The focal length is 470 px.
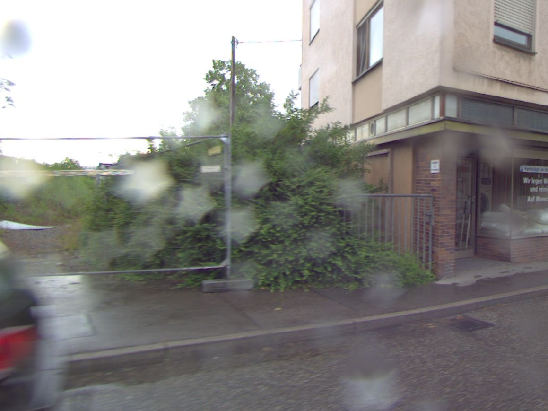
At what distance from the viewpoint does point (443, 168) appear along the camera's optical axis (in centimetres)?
741

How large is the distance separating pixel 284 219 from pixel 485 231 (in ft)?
15.3

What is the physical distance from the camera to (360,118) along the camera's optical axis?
11.6m

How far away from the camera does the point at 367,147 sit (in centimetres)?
1049

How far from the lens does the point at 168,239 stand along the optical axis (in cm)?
749

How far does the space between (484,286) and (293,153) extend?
190 inches

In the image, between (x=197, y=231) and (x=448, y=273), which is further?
(x=448, y=273)

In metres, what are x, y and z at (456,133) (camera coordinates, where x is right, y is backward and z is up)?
(3.07, -7.54, 1.18)

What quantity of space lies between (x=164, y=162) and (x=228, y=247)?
1.65 metres

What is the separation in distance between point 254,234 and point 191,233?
3.09 feet

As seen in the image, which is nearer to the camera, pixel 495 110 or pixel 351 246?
pixel 351 246

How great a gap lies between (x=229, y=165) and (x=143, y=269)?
6.59ft

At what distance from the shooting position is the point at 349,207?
23.9 ft

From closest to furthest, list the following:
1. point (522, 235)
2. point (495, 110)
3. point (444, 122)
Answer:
point (444, 122), point (495, 110), point (522, 235)

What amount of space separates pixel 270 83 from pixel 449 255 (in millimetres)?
4588

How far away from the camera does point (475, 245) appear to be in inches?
363

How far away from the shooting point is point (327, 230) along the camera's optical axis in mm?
7085

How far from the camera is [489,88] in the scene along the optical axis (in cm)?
763

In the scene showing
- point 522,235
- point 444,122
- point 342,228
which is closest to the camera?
point 444,122

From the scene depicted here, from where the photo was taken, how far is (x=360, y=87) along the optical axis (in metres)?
11.2

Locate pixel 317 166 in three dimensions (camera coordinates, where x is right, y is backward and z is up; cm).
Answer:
(70, -734, 60)

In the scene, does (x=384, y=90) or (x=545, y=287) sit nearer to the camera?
(x=545, y=287)

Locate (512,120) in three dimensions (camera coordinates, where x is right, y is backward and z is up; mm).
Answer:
(4508, -8295, 1543)
